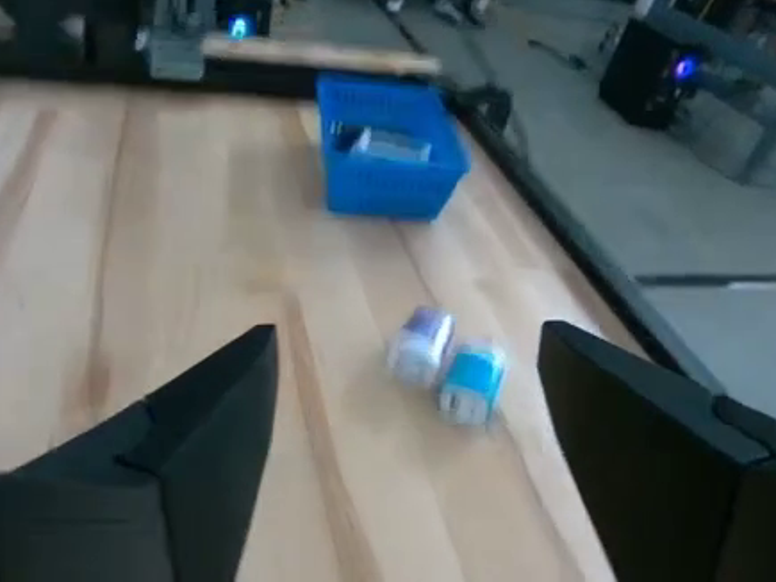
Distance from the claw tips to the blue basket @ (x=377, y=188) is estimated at 35.1 cm.
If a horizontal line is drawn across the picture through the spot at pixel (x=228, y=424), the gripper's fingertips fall above it.
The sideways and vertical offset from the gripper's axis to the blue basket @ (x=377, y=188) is 0.4 cm to the left and 5.4 cm down.
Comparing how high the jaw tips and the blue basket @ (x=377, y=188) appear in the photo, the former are lower.
